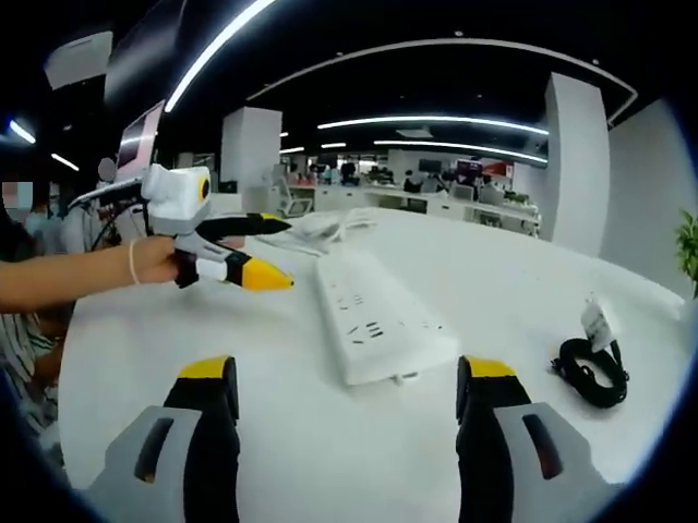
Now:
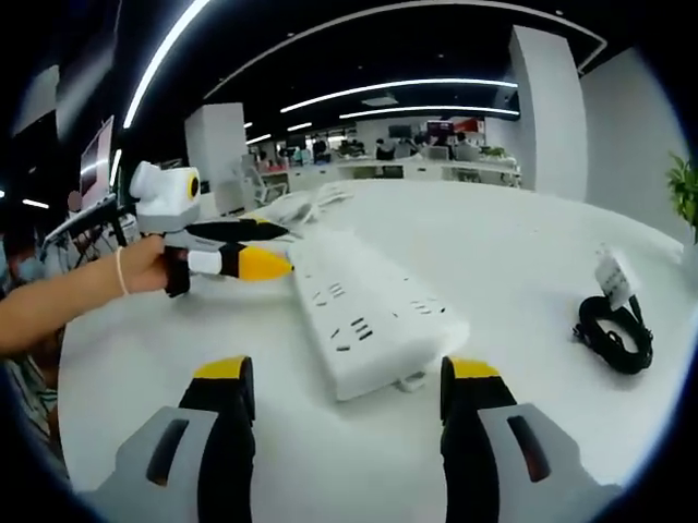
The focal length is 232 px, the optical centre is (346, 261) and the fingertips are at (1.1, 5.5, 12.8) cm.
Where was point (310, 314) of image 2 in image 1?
[332, 314]
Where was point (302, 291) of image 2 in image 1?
[327, 296]
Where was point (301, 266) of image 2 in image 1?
[328, 277]
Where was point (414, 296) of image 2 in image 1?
[419, 314]
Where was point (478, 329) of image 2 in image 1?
[468, 350]
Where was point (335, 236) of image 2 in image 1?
[358, 257]
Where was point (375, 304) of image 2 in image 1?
[387, 314]
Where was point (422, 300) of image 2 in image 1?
[425, 317]
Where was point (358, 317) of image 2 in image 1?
[372, 321]
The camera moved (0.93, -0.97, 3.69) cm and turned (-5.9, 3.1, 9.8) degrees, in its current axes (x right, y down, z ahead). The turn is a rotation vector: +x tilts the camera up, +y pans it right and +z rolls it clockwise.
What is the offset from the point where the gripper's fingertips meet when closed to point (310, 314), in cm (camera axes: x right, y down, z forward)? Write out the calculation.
Match in image 1: (332, 314)
Lens distortion: small
With the camera's turn undone = (332, 314) rotated by (5.9, -3.1, -9.8) degrees = (327, 292)
Disparity in y = 292 − 314 = -22 px
Pixels from centre = 292 − 261 = 31 px
Depth = (focal length × move down − pixels from centre × move ahead) / disparity = (232 × (-0.97) − 31 × 3.69) / (-22) = (-225.04 − 114.39) / (-22) = -339.43 / (-22) = 15.4 cm
Right of the camera = (x − centre x) × depth / focal length = (310 − 346) × 15.4 / 232 = -2.4 cm
Down from the camera = (y − centre y) × depth / focal length = (314 − 261) × 15.4 / 232 = 3.5 cm
From the fingertips = (right, down, depth) − fingertips = (-2.4, 3.5, 15.4) − (1.1, 5.5, 12.8) = (-3.5, -2.0, 2.6) cm
Between the fingers? no
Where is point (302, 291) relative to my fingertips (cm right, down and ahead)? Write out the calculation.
Match in image 1: (327, 296)
Lens distortion: small
With the camera's turn undone = (327, 296) rotated by (5.9, -3.1, -9.8) degrees = (319, 276)
Disparity in x = 319 − 302 = 17 px
Pixels from centre = 319 − 346 = -27 px
Depth = (focal length × move right − pixels from centre × move ahead) / disparity = (232 × 0.93 − (-27) × 3.69) / 17 = (215.76 − (-99.63)) / 17 = 315.39 / 17 = 18.6 cm
Right of the camera = (x − centre x) × depth / focal length = (302 − 346) × 18.6 / 232 = -3.5 cm
Down from the camera = (y − centre y) × depth / focal length = (291 − 261) × 18.6 / 232 = 2.4 cm
From the fingertips = (right, down, depth) − fingertips = (-3.5, 2.4, 18.6) − (1.1, 5.5, 12.8) = (-4.6, -3.1, 5.8) cm
Between the fingers? no
